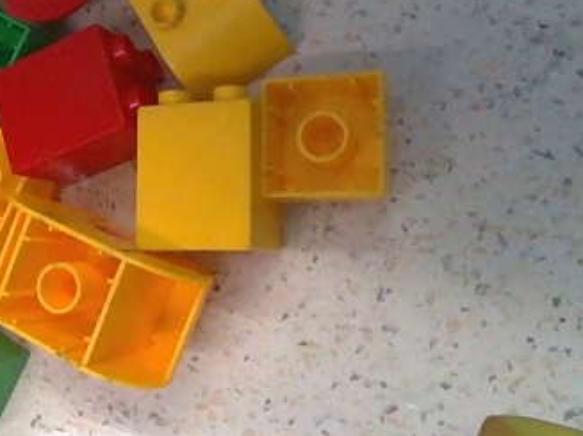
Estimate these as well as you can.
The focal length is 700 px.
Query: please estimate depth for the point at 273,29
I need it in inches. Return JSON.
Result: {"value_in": 7.6}
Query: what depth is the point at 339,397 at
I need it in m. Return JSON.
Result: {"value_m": 0.197}
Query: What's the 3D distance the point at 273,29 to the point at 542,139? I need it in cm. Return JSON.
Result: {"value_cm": 7.7}
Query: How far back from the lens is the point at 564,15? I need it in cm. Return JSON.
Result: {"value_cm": 18.9}
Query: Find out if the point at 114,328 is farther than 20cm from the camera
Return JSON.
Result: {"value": false}
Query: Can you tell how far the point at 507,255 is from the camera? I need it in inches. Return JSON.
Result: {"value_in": 7.4}
